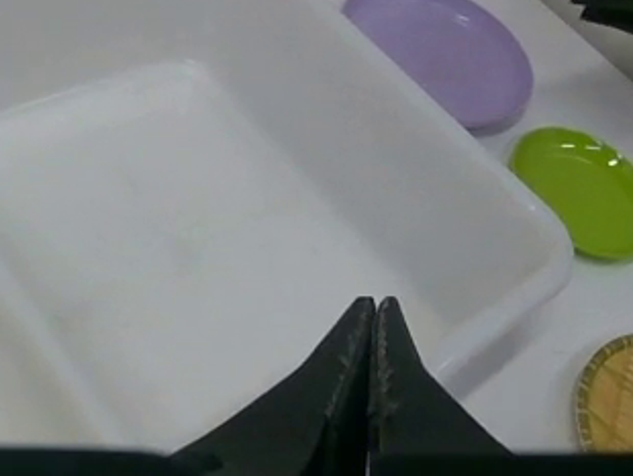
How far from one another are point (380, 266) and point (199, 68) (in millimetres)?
227

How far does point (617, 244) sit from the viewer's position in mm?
684

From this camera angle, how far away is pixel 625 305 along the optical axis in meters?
0.651

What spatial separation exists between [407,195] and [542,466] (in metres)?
0.541

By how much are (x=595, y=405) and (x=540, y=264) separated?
14.4 centimetres

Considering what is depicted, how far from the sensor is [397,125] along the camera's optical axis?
1.826ft

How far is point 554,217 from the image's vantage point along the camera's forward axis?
1.664 feet

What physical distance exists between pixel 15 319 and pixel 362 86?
0.293 metres

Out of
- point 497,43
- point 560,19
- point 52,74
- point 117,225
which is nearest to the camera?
point 117,225

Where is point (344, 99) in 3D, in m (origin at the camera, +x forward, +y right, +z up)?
(0.582, 0.021, 0.101)

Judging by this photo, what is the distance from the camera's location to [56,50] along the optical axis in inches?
23.41

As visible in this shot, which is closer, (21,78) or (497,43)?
(21,78)

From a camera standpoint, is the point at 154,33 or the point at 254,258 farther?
the point at 154,33

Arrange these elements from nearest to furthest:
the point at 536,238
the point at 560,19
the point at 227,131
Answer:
the point at 536,238, the point at 227,131, the point at 560,19

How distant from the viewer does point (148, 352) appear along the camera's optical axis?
0.515 metres

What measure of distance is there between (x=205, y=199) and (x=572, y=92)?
42.9 cm

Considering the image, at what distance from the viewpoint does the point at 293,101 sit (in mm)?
622

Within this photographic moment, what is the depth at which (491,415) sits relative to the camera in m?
0.552

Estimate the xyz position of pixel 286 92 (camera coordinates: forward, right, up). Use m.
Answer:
(0.623, -0.022, 0.112)

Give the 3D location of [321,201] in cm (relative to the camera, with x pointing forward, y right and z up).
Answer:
(62.8, 0.5, 2.9)

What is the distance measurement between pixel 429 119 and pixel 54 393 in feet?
0.976

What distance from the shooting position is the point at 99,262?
21.44 inches

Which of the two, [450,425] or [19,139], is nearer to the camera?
[450,425]
